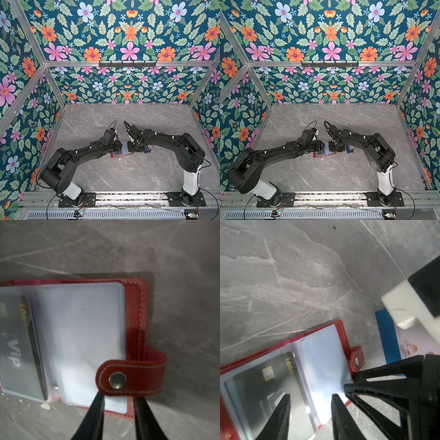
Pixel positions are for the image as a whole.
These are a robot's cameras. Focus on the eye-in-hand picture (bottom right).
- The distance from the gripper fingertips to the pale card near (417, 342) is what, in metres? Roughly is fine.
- 0.19 metres
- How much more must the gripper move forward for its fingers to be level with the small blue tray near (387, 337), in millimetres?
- 112 millimetres
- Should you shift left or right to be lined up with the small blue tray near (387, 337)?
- Right
